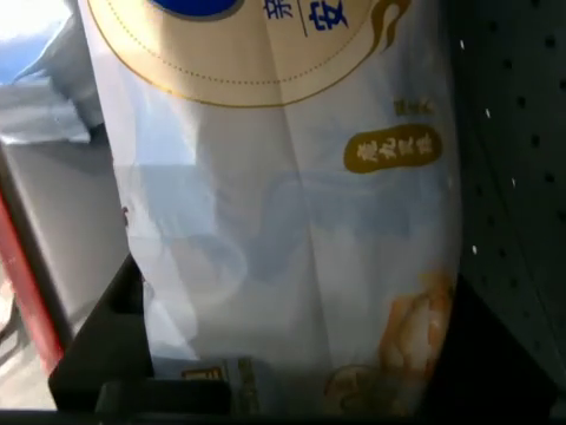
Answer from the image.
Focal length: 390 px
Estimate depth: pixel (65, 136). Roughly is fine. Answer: About 22 centimeters.
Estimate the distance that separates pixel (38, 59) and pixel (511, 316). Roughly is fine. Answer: About 34 centimeters.
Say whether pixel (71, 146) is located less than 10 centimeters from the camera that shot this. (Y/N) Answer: N.
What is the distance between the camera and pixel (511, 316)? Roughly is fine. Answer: About 31 centimeters.
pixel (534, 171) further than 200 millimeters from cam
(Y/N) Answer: Y.
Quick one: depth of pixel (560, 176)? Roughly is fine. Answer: About 25 centimeters.
